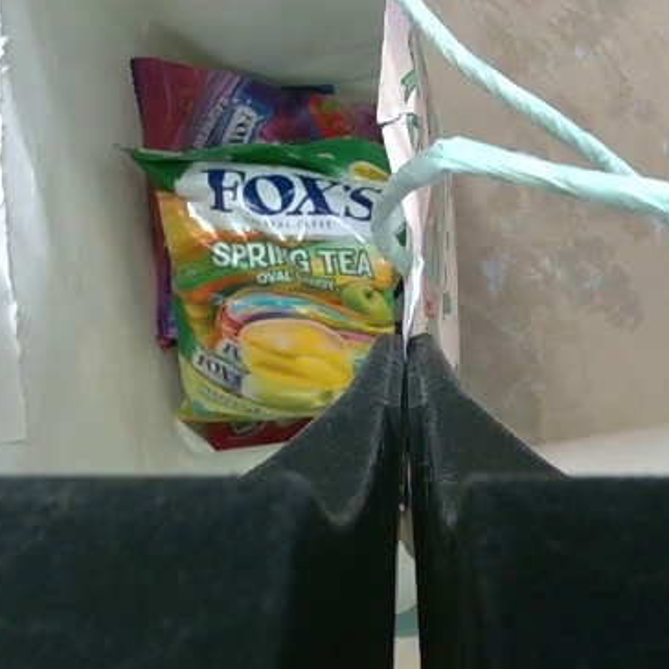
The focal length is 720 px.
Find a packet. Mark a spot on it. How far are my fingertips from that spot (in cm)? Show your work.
Where the fingertips would meet: pixel (405, 347), depth ≈ 15.0 cm
Packet: pixel (282, 283), depth ≈ 29.6 cm
Forward = object depth - fingertip depth = 29.6 - 15.0 = 14.6 cm
Right of the fingertips ≈ -5.2 cm
Down from the fingertips ≈ -1.0 cm
Distance = sqrt(forward^2 + right^2 + down^2) = sqrt(14.6^2 + (-5.2)^2 + (-1.0)^2) = 15.5 cm
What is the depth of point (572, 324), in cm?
41.3
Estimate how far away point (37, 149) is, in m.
0.232
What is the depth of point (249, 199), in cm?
28.9
